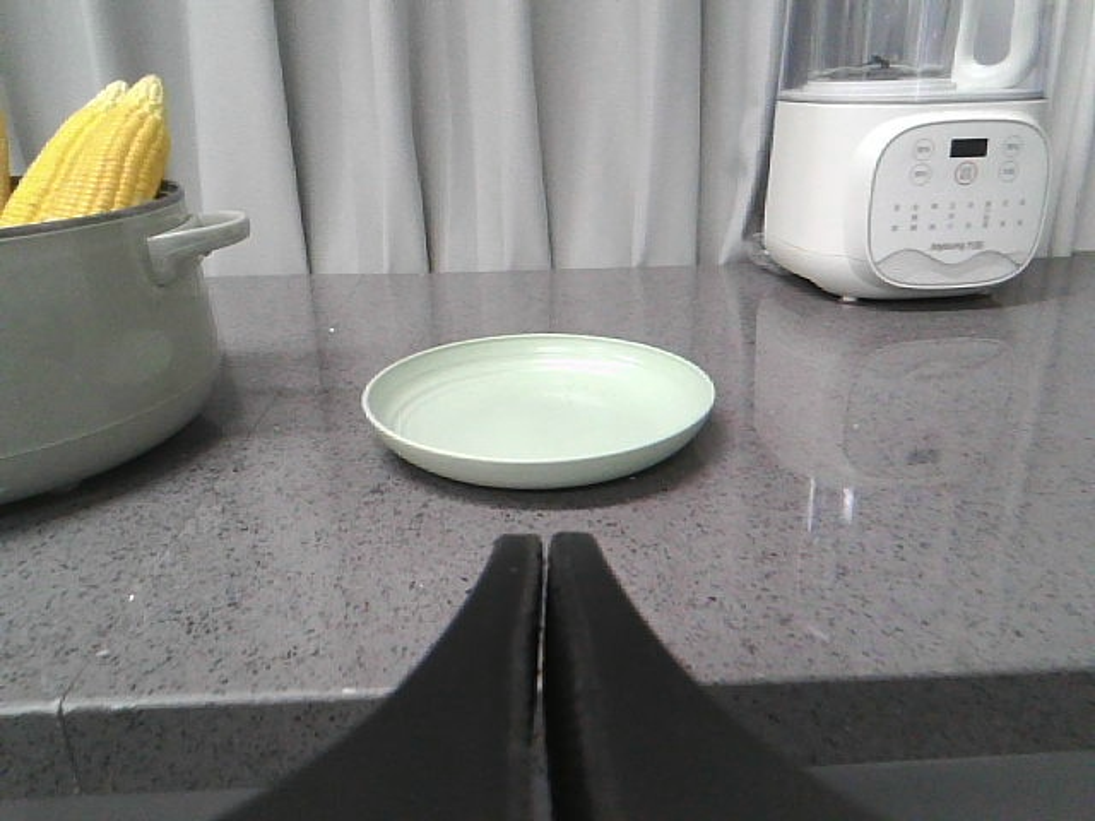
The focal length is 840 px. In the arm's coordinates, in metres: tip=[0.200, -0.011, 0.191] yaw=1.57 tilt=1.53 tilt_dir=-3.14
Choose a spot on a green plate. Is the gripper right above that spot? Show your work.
Green plate: at (539, 409)
Spot straight below the gripper: below the picture
Gap right in the picture ≈ -0.008 m
Gap up in the picture ≈ 0.357 m
Picture right, in the arm's axes = (cos(yaw), sin(yaw)) = (cos(1.57), sin(1.57)) = (0.001, 1.000)
Picture up, in the arm's axes = (-sin(yaw), cos(yaw)) = (-1.000, 0.001)
Move = gap right × picture right + gap up × picture up = -0.008 × (0.001, 1.000) + 0.357 × (-1.000, 0.001) = (-0.357, -0.008) m
Target = tip + move = (0.200, -0.011) + (-0.357, -0.008) = (-0.157, -0.019) m
Distance to move = √((-0.357)² + (-0.008)²) = 0.357 m
Lined up (within 0.02 m)? 0.357 ≥ 0.02, so no
